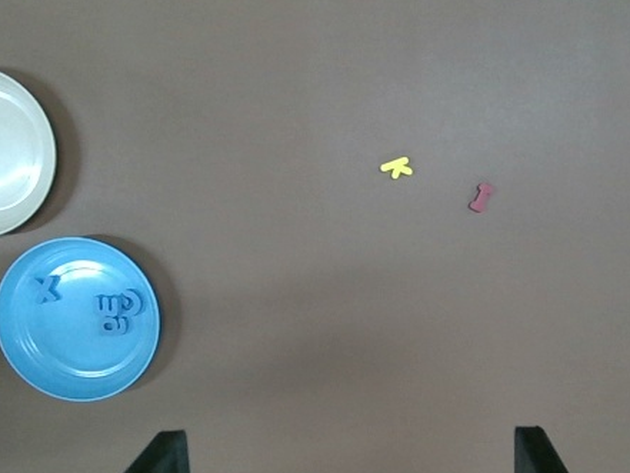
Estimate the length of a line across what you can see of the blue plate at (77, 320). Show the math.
Real span ≈ 19.8 cm
Opposite edges: (77, 237), (77, 400)
Span in the image = 400 - 237 = 163 px
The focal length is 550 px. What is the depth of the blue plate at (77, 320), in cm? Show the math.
Distance = focal length * real span / span in the image = 550 * 19.8 / 163 = 66.8 cm
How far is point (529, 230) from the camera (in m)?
0.66
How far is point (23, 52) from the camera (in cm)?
65.0
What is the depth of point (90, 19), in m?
0.65
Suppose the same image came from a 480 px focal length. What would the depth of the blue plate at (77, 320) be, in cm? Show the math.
Distance = focal length * real span / span in the image = 480 * 19.8 / 163 = 58.3 cm
